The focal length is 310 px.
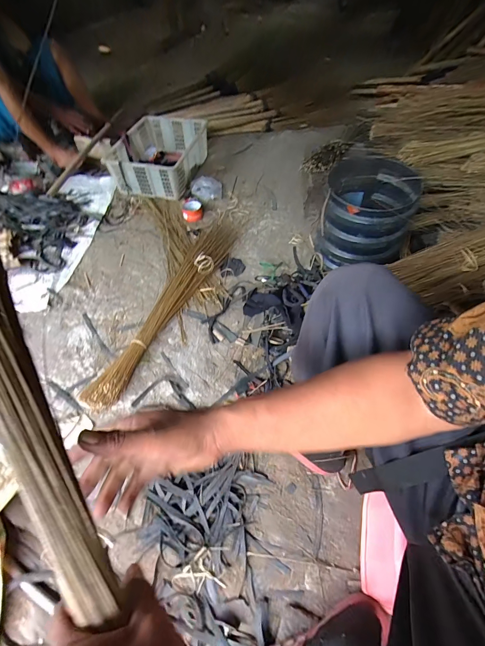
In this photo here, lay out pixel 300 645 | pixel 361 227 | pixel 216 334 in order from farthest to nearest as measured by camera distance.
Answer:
pixel 216 334 → pixel 361 227 → pixel 300 645

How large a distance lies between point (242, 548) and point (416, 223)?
1.010m

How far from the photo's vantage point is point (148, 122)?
1.392 meters

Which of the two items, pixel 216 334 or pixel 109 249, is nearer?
pixel 216 334

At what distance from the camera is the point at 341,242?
2.956 feet

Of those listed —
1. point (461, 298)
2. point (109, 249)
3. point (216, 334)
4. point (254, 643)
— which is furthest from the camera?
point (109, 249)

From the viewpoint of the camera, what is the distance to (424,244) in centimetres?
117.2

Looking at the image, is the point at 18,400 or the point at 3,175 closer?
the point at 18,400

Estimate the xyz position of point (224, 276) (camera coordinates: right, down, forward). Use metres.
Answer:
(-0.061, -0.159, 1.074)

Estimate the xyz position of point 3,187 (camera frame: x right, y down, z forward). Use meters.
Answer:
(-0.952, -0.540, 1.248)

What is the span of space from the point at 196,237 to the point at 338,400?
970 mm

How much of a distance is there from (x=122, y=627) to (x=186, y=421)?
0.153m

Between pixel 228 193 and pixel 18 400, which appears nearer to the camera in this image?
pixel 18 400

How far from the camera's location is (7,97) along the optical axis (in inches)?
46.06

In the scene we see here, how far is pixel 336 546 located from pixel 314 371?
39.2cm

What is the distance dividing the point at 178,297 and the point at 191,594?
0.722 m

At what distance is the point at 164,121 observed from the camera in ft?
4.563

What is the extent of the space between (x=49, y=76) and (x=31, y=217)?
578mm

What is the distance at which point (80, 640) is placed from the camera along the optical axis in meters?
0.208

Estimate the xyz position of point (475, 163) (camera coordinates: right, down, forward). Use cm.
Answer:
(59.7, -41.1, 80.5)

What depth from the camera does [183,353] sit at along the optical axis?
90.6cm

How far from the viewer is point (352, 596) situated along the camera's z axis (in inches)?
22.24

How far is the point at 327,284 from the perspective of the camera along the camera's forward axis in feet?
1.468
